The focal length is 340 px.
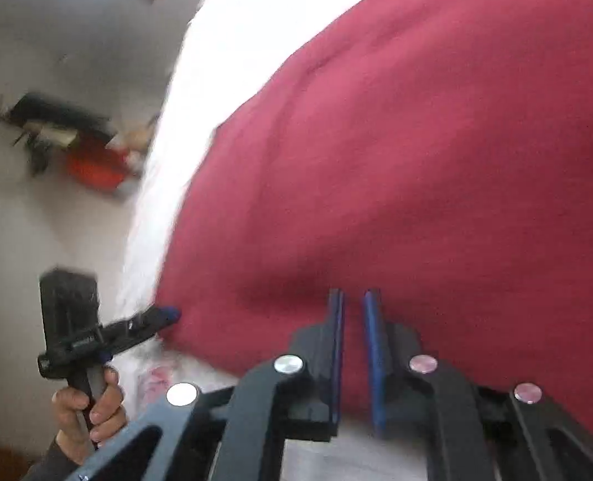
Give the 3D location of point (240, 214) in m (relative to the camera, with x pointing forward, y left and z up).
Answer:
(0.260, 0.043, 0.020)

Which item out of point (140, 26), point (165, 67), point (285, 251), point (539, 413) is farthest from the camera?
point (165, 67)

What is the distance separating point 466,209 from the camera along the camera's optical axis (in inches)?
4.05

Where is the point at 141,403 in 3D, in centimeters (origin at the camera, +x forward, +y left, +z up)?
(42.9, 23.8, -24.1)

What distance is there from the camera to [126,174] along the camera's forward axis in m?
2.157

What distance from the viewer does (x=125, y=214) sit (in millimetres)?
2306

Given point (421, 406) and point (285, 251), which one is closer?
point (421, 406)

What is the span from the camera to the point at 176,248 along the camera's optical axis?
1.257ft

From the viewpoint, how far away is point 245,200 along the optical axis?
0.260 metres

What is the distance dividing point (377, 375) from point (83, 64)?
299.4 centimetres

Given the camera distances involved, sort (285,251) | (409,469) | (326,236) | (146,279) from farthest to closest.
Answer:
1. (146,279)
2. (285,251)
3. (326,236)
4. (409,469)

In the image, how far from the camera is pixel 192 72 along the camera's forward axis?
814 millimetres

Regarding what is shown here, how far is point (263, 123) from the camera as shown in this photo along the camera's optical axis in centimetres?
27.6

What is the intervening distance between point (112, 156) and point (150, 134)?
1.468 feet

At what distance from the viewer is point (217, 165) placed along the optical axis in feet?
1.131

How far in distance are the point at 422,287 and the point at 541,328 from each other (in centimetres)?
4.6

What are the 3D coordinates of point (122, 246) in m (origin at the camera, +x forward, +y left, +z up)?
(2.263, 1.277, -0.062)

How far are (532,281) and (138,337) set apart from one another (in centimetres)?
36.4

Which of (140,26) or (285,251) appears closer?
(285,251)

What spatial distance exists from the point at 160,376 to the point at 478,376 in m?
0.381

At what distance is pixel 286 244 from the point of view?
196mm

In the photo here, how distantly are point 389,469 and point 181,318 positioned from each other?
266 millimetres

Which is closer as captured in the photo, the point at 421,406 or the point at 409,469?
the point at 421,406
